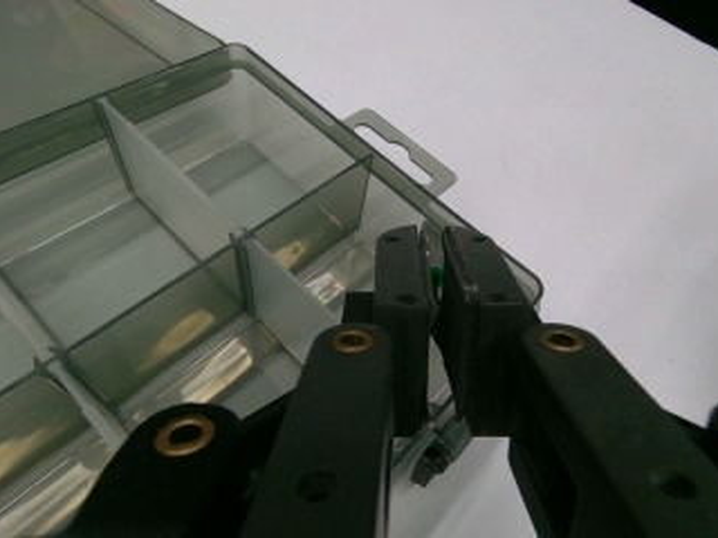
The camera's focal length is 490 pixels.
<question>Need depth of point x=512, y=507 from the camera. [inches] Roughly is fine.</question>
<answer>About 5 inches from the camera.</answer>
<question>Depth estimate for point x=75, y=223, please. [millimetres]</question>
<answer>About 169 millimetres.</answer>
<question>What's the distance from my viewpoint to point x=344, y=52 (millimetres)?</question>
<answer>Around 242 millimetres.</answer>
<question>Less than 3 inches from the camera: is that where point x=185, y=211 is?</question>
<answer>No</answer>
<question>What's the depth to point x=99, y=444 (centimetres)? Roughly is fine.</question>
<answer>13 centimetres.</answer>
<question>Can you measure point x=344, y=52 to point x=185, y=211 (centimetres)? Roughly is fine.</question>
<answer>14 centimetres or so.</answer>
